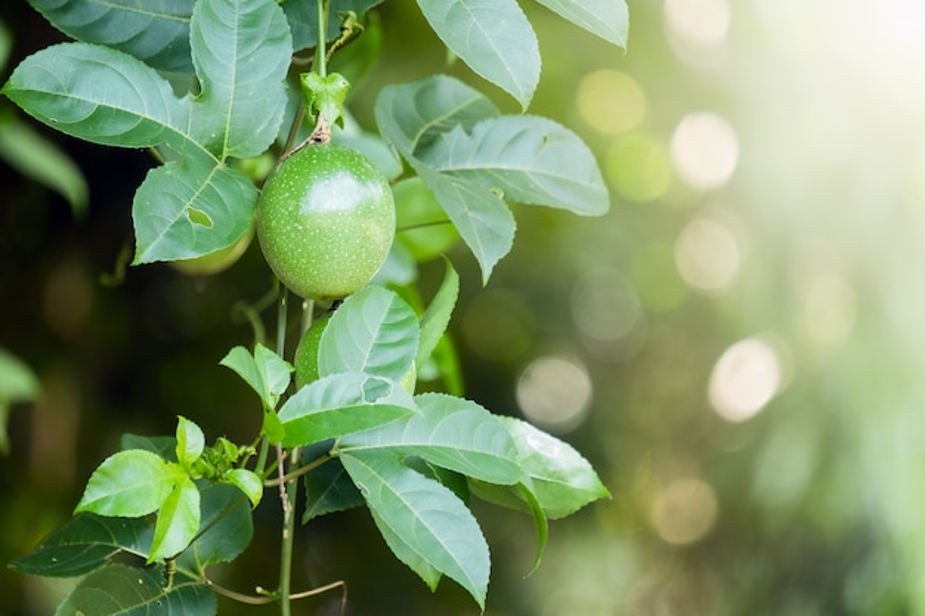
Looking through the camera, the green leaf at (454,194) is about 662mm away.
Relative to the camera, the green passion fruit at (325,220) sits at a depth of 607mm.
The z-distance from the camera to the surface at (154,210) is 574mm.
